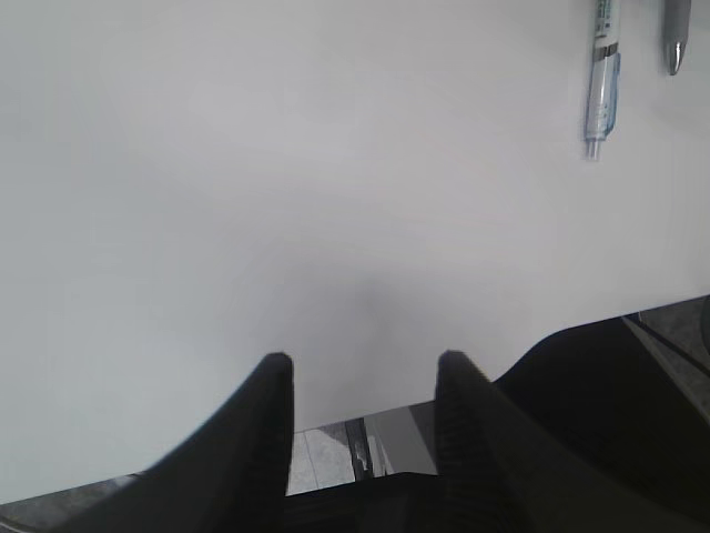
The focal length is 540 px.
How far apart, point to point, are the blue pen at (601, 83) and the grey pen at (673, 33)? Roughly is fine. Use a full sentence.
The blue pen at (601, 83) and the grey pen at (673, 33) sit about 0.04 m from each other.
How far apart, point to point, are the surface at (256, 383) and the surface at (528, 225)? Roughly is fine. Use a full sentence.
The surface at (256, 383) and the surface at (528, 225) sit about 0.23 m from each other.
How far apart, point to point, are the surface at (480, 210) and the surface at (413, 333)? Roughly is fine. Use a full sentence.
The surface at (480, 210) and the surface at (413, 333) sit about 0.08 m from each other.
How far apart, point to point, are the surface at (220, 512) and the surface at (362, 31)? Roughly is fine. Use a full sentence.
The surface at (220, 512) and the surface at (362, 31) sit about 0.24 m from each other.
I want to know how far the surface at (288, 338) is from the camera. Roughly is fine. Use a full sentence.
The surface at (288, 338) has a depth from the camera of 0.30 m.
